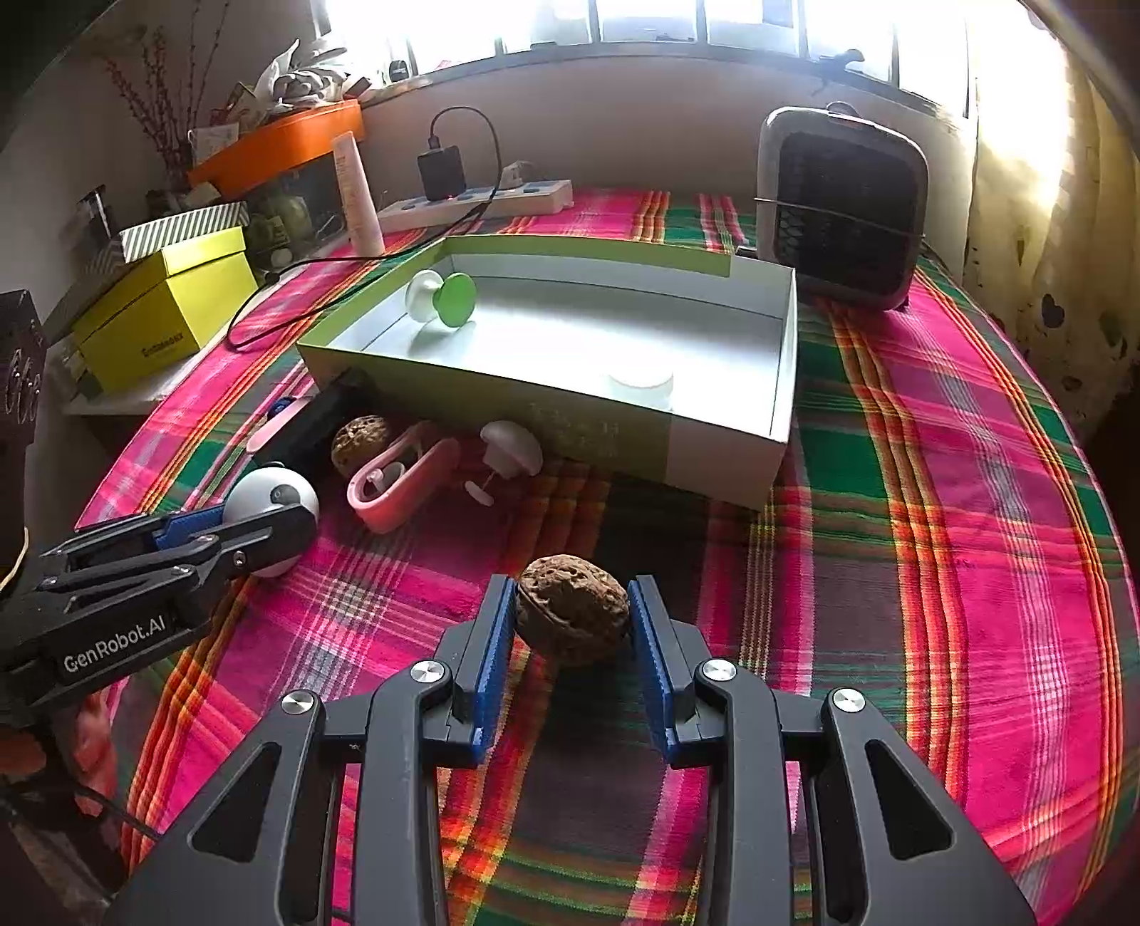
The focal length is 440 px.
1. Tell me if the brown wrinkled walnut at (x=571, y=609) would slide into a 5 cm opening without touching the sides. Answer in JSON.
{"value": true}
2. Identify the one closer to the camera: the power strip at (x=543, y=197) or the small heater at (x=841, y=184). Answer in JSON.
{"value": "small heater"}
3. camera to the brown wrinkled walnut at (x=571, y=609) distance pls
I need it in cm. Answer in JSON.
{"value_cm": 10.6}
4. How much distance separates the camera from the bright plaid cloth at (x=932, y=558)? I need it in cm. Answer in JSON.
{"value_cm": 12.3}
